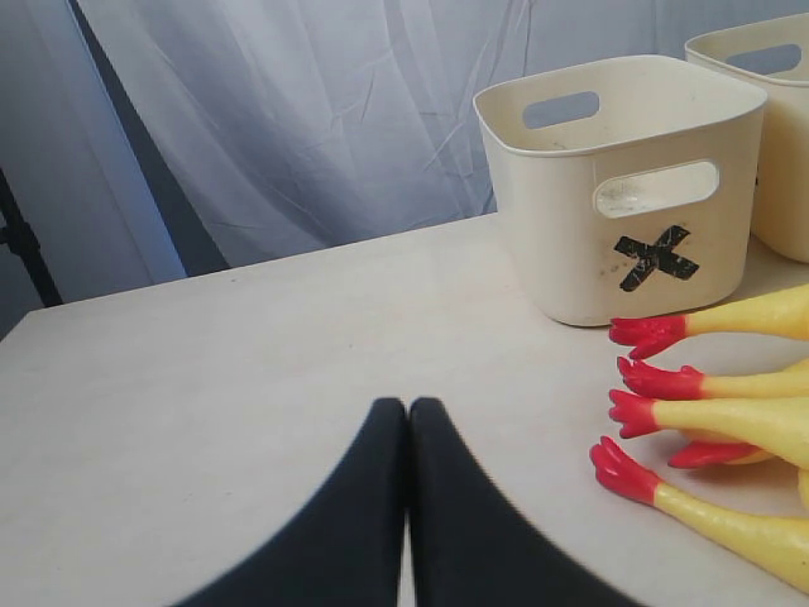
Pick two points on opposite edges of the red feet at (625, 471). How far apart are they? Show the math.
Real size ≈ 2.0 cm
Endpoints: (611, 490), (634, 461)
Apparent size = sqrt((634 - 611)^2 + (490 - 461)^2) = 37 px
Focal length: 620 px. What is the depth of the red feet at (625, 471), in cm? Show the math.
Depth = focal length * real size / apparent size = 620 * 2.0 / 37 = 33.5 cm
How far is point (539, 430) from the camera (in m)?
0.391
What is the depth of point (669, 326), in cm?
33.2
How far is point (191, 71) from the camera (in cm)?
81.7
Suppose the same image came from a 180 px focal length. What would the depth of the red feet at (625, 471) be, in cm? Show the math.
Depth = focal length * real size / apparent size = 180 * 2.0 / 37 = 9.7 cm
